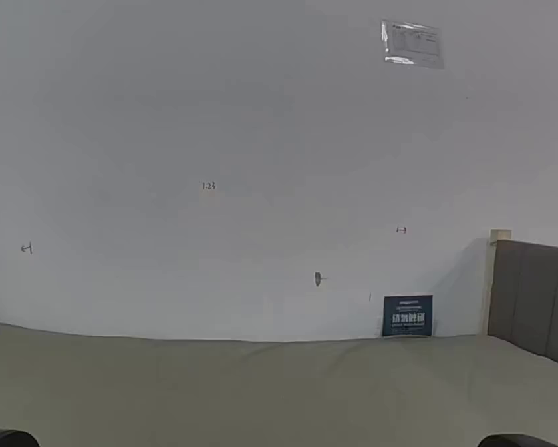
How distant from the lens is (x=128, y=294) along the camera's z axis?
3.629 feet

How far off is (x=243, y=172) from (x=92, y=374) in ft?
2.303

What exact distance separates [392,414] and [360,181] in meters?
0.712

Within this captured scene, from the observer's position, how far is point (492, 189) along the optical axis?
1.183 metres

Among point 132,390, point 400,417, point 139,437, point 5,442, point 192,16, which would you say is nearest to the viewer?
point 5,442

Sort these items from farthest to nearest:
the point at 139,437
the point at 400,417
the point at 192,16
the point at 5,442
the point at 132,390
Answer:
the point at 192,16 → the point at 132,390 → the point at 400,417 → the point at 139,437 → the point at 5,442

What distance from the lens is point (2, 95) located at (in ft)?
3.484

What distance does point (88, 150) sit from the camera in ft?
3.579

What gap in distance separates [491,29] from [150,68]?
48.40 inches

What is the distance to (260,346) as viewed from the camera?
104.3 centimetres

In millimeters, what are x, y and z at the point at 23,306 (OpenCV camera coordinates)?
(-877, 271, 1081)

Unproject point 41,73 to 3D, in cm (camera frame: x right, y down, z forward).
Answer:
(-80.6, -53.1, 107.1)

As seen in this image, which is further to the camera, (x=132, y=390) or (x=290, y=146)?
(x=290, y=146)

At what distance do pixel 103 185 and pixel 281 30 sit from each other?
750 mm

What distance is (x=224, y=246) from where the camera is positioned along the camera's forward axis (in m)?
1.126

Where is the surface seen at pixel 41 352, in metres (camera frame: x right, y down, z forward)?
(-0.653, 0.345, 0.861)

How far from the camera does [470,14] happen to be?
3.813 ft

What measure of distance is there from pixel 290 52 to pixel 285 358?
0.913 m

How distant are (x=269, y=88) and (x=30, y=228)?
0.907 metres

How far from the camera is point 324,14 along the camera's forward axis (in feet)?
3.708

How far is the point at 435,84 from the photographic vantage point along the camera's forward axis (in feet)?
3.811

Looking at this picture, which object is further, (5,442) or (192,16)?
(192,16)

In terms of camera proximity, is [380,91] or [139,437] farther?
[380,91]
